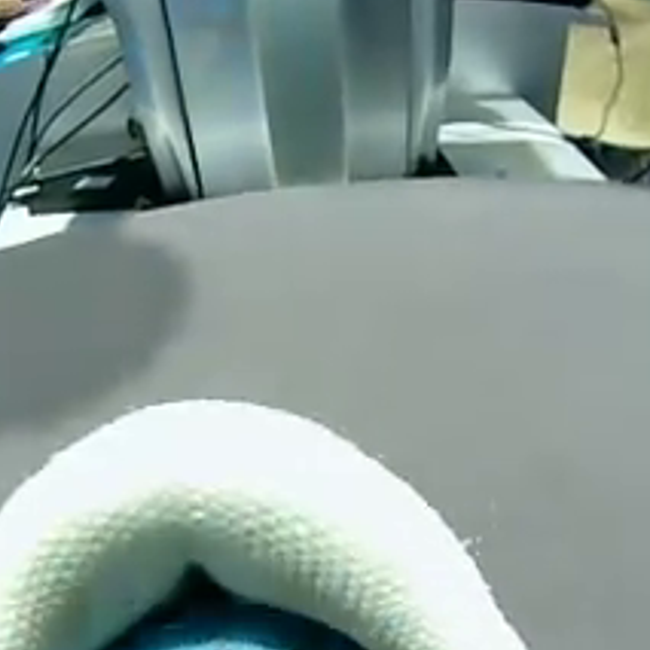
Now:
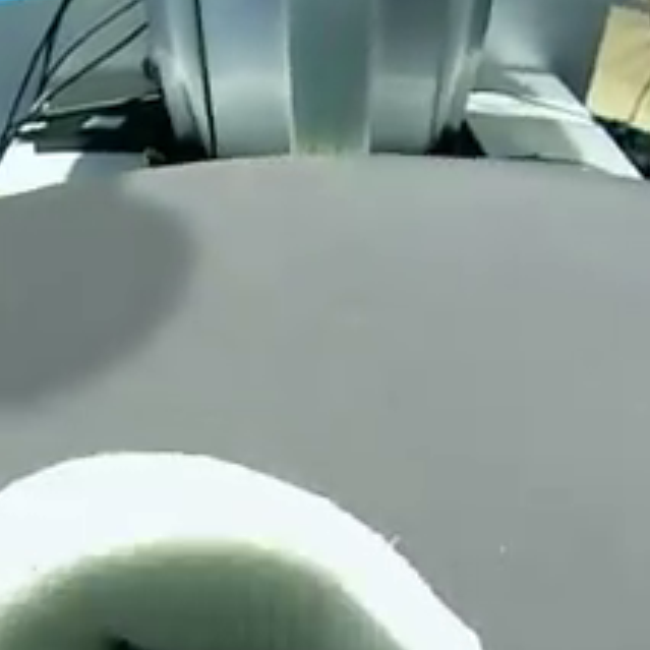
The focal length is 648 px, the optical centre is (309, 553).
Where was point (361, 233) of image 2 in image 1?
[345, 252]
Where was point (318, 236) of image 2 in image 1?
[305, 258]
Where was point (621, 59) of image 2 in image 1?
[585, 76]
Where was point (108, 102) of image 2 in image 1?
[96, 162]
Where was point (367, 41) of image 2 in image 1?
[337, 82]
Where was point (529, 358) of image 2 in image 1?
[511, 349]
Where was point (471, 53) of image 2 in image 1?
[438, 85]
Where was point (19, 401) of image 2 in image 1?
[35, 426]
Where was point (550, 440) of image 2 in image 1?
[538, 420]
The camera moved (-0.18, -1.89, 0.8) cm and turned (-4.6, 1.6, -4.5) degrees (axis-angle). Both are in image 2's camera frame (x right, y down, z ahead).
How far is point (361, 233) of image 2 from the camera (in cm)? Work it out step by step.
Match in image 1: (345, 252)
Lens distortion: too large to triangulate
Depth ≈ 23.2 cm
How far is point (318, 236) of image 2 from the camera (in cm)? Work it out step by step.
Match in image 1: (305, 258)
Lens distortion: too large to triangulate
Depth ≈ 23.1 cm
